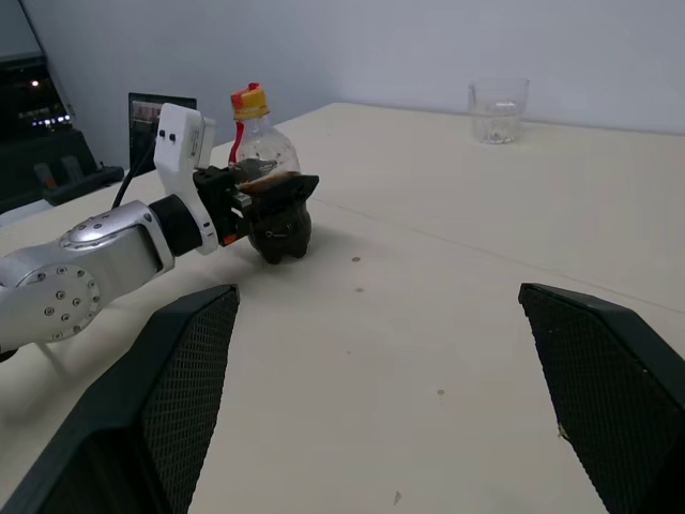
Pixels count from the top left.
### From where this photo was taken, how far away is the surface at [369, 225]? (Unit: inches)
~18.5 inches

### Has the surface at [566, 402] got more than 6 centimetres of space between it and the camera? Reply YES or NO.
YES

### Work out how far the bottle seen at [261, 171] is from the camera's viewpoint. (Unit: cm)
~36.6 centimetres

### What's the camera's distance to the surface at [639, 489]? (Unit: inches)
~2.5 inches

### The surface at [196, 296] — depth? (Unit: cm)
~9.0 centimetres

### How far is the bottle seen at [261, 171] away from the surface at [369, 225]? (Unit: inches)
~5.9 inches

